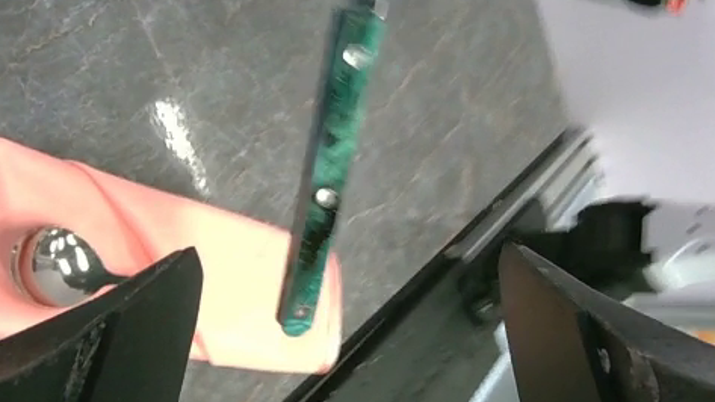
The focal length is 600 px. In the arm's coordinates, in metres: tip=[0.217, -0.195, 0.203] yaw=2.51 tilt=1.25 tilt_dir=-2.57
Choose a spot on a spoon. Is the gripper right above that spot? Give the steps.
Spoon: pixel (56, 269)
Spot straight below the gripper: (71, 284)
Gap right in the picture ~ -0.008 m
Gap up in the picture ~ 0.007 m
Picture right, in the arm's axes = (cos(yaw), sin(yaw)) = (cos(2.51), sin(2.51)) = (-0.807, 0.590)
Picture up, in the arm's axes = (-sin(yaw), cos(yaw)) = (-0.590, -0.807)
Move = gap right * picture right + gap up * picture up = -0.008 * (-0.807, 0.590) + 0.007 * (-0.590, -0.807) = (0.002, -0.010) m
New position = tip + move = (0.217, -0.195) + (0.002, -0.010) = (0.219, -0.205) m
Length of the move = sqrt(0.002**2 + (-0.010)**2) = 0.010 m
Lined up (within 0.02 m)? 0.010 < 0.02, so yes
